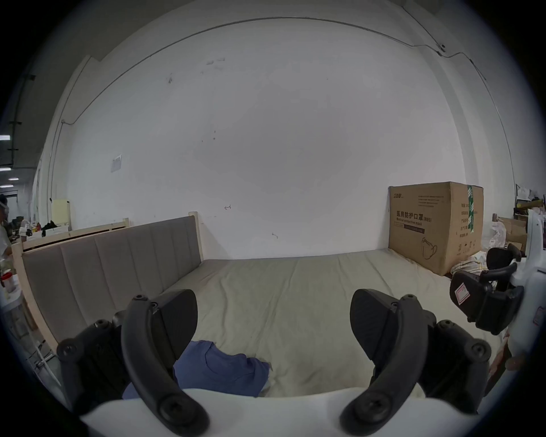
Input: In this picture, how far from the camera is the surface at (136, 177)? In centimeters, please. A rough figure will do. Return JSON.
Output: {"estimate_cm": 115}
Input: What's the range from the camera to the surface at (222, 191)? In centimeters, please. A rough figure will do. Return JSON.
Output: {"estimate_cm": 112}
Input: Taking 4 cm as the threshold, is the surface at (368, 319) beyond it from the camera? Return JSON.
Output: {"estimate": true}
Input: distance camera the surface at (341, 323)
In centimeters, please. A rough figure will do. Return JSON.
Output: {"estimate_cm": 43}
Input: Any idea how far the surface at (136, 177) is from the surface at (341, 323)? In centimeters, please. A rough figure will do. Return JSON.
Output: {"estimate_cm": 185}
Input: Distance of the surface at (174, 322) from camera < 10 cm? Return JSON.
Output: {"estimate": true}
